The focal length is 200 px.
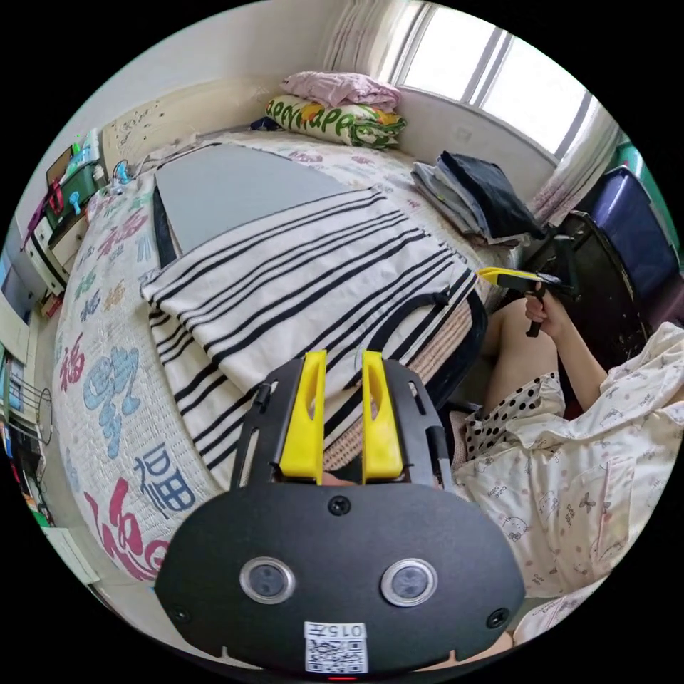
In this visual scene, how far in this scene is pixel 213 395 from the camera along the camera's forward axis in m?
0.23

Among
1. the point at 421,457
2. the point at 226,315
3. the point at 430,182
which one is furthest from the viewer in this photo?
the point at 430,182

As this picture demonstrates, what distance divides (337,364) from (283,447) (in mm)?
211

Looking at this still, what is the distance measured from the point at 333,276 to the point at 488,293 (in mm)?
473

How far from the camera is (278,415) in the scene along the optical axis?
0.258 feet

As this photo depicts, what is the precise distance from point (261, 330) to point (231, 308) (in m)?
0.07

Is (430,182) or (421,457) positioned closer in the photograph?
(421,457)

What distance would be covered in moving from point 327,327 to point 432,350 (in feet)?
0.61

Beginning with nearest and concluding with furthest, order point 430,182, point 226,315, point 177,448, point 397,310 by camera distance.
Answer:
point 177,448 → point 226,315 → point 397,310 → point 430,182

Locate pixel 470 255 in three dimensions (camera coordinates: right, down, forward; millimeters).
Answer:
(392, -294, 513)

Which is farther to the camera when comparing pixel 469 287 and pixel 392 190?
pixel 392 190

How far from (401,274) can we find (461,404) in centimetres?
58.1

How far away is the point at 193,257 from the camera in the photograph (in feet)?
1.02

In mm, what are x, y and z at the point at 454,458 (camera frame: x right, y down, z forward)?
(306, 303, 460)

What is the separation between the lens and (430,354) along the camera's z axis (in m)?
0.33

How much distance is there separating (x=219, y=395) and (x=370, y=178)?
901 mm

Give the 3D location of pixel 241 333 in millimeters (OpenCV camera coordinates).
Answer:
(-153, -24, 270)

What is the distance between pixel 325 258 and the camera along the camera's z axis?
0.36 m

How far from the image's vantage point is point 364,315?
0.32 meters

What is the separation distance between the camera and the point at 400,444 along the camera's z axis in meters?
0.07

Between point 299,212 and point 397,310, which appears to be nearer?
point 397,310

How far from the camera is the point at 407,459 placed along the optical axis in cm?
6.3

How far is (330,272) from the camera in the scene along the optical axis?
1.128ft
